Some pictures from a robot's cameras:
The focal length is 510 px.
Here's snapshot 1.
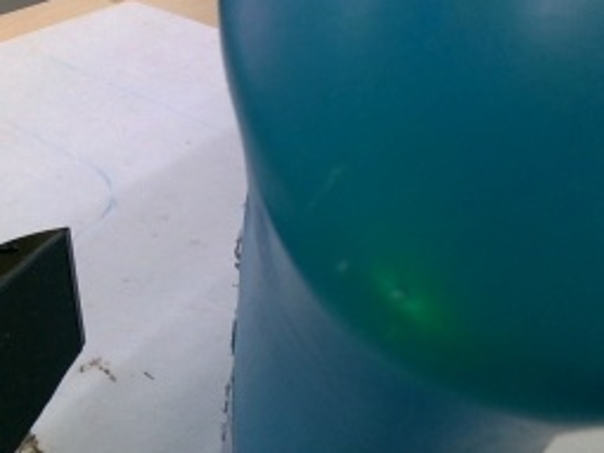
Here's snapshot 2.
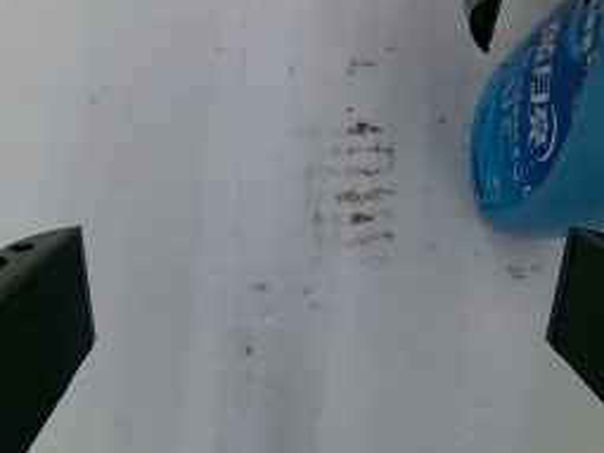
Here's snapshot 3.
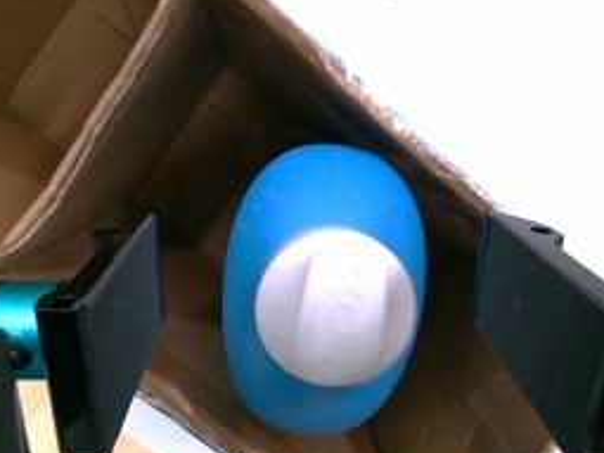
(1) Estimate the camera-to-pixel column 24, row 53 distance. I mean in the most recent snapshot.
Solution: 26.6 cm
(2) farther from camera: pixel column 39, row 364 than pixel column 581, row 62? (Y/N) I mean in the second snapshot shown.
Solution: N
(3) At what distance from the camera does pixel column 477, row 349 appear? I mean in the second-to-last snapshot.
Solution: 25.2 cm
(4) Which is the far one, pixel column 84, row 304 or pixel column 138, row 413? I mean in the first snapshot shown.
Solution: Pixel column 84, row 304
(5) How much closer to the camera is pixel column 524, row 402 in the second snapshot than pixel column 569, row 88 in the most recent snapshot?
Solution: 4.2 cm
